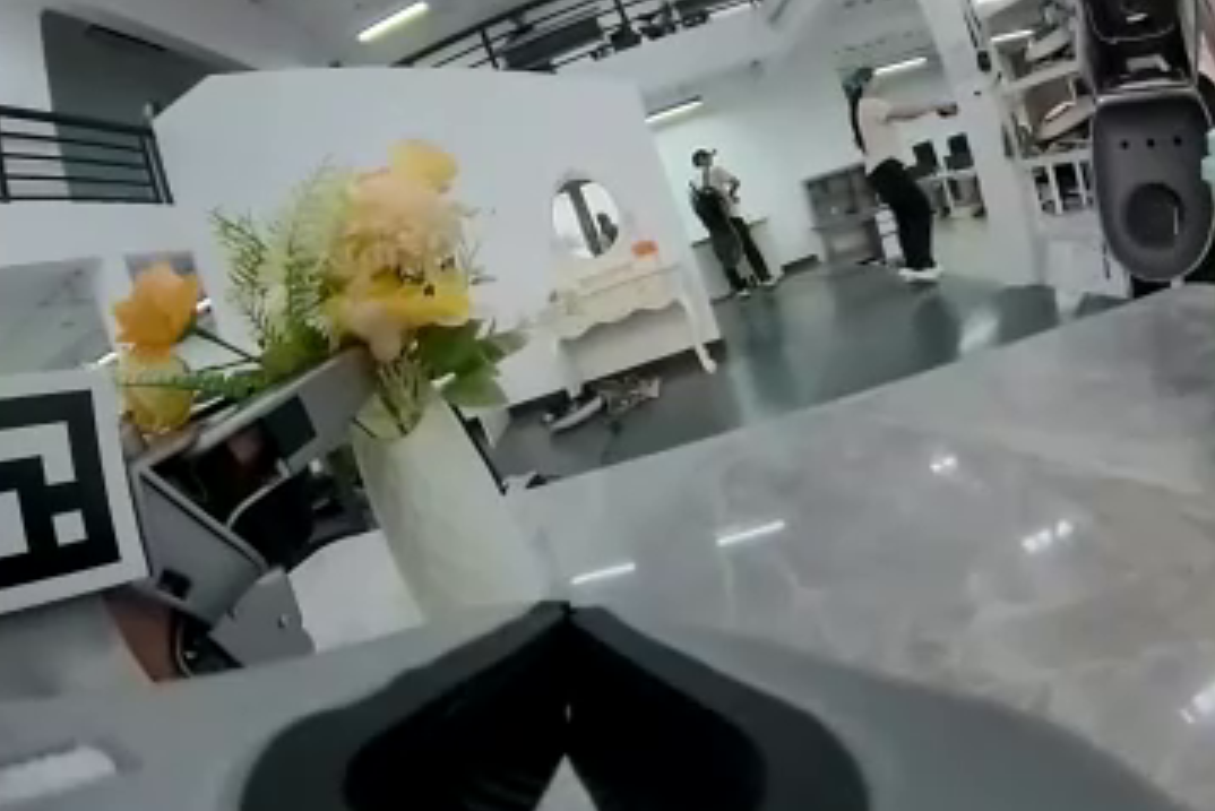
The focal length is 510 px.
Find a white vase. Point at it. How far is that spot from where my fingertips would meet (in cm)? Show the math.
Where the fingertips would meet: pixel (530, 596), depth ~ 10.7 cm
White vase: pixel (449, 524), depth ~ 27.2 cm
Ahead = object depth - fingertip depth = 27.2 - 10.7 = 16.5 cm
Right of the fingertips ~ -5.5 cm
Down from the fingertips ~ 4.1 cm
Distance = sqrt(ahead**2 + right**2 + down**2) = sqrt(16.5**2 + (-5.5)**2 + 4.1**2) = 17.9 cm
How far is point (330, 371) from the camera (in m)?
0.22
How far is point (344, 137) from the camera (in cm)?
360.9
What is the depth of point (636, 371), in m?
3.81
